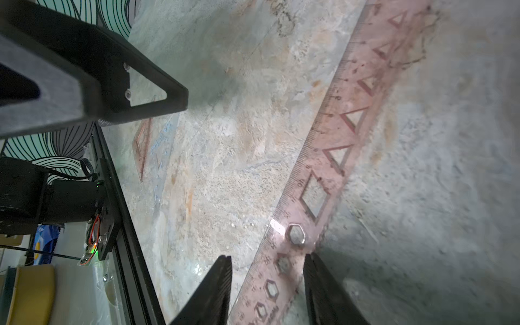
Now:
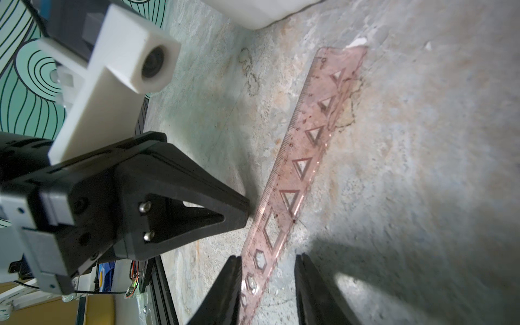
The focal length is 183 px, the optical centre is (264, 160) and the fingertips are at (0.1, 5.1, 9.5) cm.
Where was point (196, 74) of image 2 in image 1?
[201, 15]
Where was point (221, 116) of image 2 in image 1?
[235, 60]
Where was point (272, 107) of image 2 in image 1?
[311, 47]
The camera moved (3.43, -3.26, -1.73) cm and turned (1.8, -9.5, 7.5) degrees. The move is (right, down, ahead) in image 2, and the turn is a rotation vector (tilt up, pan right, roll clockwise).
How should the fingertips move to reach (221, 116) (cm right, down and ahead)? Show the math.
In image 1: (235, 60)
Lens distortion: small
Without the rotation = (235, 60) rotated by (-1.8, 9.5, -7.5) degrees = (254, 72)
Parallax in y = 72 - 116 = -44 px
Pixels from centre = 72 - 160 = -88 px
Depth = (focal length * move down - pixels from centre * move ahead) / parallax = (183 * (-3.26) - (-88) * (-1.73)) / (-44) = (-596.58 - 152.24) / (-44) = -748.82 / (-44) = 17.0 cm
Right of the camera ≈ -4.0 cm
Down from the camera ≈ -3.9 cm
Offset = (right, down, depth) - fingertips = (-4.0, -3.9, 17.0) - (0.1, 5.1, 9.5) = (-4.1, -9.0, 7.5) cm
Between the fingers? no
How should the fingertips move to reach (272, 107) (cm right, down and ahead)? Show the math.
In image 1: (311, 47)
Lens distortion: small
Without the rotation = (311, 47) rotated by (-1.8, 9.5, -7.5) degrees = (328, 42)
Parallax in y = 42 - 107 = -65 px
Pixels from centre = 42 - 160 = -118 px
Depth = (focal length * move down - pixels from centre * move ahead) / parallax = (183 * (-3.26) - (-118) * (-1.73)) / (-65) = (-596.58 - 204.14) / (-65) = -800.72 / (-65) = 12.3 cm
Right of the camera ≈ 0.5 cm
Down from the camera ≈ -3.3 cm
Offset = (right, down, depth) - fingertips = (0.5, -3.3, 12.3) - (0.1, 5.1, 9.5) = (0.4, -8.4, 2.8) cm
Between the fingers? no
